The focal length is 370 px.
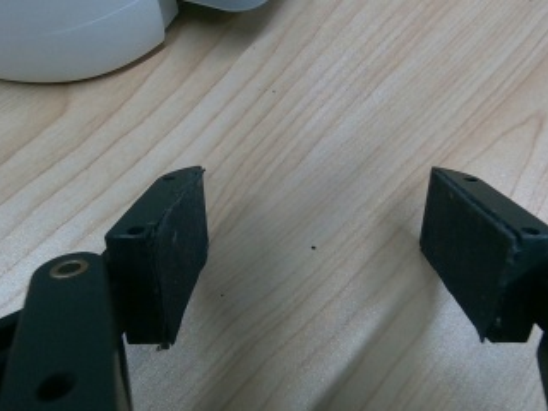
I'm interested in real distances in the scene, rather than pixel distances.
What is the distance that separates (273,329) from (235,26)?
4.43 inches

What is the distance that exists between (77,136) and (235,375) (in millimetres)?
90

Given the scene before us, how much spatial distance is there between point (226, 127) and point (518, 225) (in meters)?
0.088

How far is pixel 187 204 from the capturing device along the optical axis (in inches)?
3.26

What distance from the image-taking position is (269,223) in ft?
0.352

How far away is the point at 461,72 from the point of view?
0.430 ft

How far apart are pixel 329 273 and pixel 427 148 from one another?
0.053 meters

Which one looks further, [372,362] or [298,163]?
[298,163]

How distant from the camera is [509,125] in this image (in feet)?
0.396

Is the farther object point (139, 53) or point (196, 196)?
point (139, 53)

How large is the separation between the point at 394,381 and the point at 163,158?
0.091 metres

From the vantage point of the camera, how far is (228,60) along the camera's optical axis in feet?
0.444

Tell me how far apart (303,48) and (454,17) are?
6.3 cm

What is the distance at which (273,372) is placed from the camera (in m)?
0.090

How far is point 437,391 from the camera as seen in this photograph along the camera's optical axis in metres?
0.087

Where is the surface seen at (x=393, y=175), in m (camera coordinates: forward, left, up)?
(0.113, -0.037, 0.009)

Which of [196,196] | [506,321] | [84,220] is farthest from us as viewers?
[84,220]

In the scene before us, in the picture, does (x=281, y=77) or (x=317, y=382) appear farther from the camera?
(x=281, y=77)

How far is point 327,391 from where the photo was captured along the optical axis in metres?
0.088

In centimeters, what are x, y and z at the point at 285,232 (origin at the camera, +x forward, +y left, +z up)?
(10.6, -0.3, -0.8)

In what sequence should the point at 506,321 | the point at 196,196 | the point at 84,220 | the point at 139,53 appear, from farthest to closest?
the point at 139,53 → the point at 84,220 → the point at 196,196 → the point at 506,321

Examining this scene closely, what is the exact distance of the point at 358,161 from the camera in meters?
0.116

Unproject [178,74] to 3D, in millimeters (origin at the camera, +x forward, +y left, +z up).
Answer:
(133, 34, 47)
